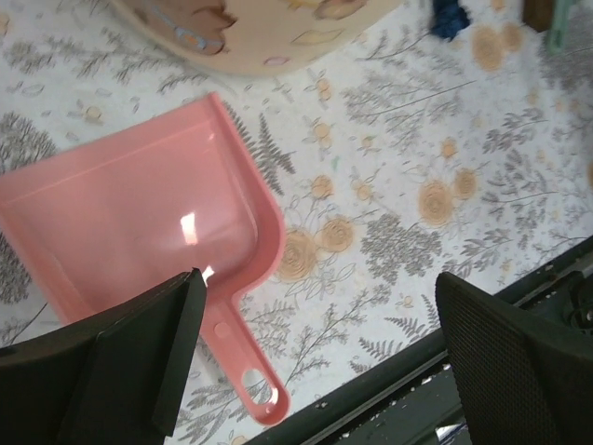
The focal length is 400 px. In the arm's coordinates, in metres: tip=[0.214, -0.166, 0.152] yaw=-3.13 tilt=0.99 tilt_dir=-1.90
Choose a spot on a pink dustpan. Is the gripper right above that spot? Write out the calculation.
Pink dustpan: at (147, 207)
Going straight down, the gripper lands at: (225, 258)
Gap right in the picture ≈ -0.051 m
Gap up in the picture ≈ 0.034 m
Picture right, in the arm's axes = (cos(yaw), sin(yaw)) = (cos(-3.13), sin(-3.13)) = (-1.000, -0.012)
Picture up, in the arm's axes = (-sin(yaw), cos(yaw)) = (0.012, -1.000)
Move = gap right × picture right + gap up × picture up = -0.051 × (-1.000, -0.012) + 0.034 × (0.012, -1.000) = (0.051, -0.033) m
New position = tip + move = (0.214, -0.166) + (0.051, -0.033) = (0.265, -0.199) m
Distance to move = √(0.051² + (-0.033)²) = 0.061 m
Lined up (within 0.02 m)? 0.061 ≥ 0.02, so no
